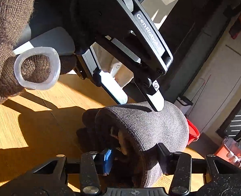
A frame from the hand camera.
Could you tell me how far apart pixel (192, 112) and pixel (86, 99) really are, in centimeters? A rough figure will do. About 230 cm.
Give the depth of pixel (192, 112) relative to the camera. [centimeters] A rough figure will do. About 225 cm.
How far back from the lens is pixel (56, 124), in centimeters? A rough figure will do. About 21 cm.
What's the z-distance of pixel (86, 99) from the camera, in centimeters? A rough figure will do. About 32 cm.
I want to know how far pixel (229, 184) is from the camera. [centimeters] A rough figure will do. About 5 cm.
